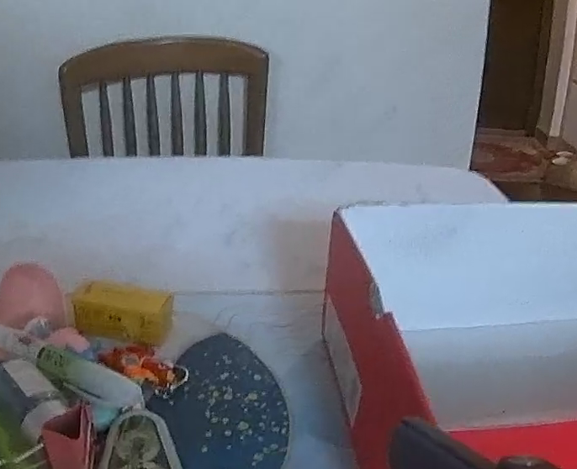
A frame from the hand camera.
### Between the spot at column 139, row 256 and the dark blue placemat seen at column 241, row 417, what's the distance?
About 22.7 cm

### Between the grey oval tin seen at column 139, row 463 and the wooden chair seen at column 162, row 98, what's the distance?
About 116.4 cm

### Between the pink cube seen at column 68, row 443 and the empty red box seen at column 387, row 375, what's the distance?
About 17.7 cm

### Between the spot at column 197, row 434 and the yellow box seen at column 122, row 309, what's the distance?
About 11.8 cm

### Between the spot at column 444, row 213 and the spot at column 83, row 57, what's the distance?
About 101.8 cm

### Between the spot at column 25, row 209 and the spot at column 316, row 196, what's the distance?
About 32.7 cm

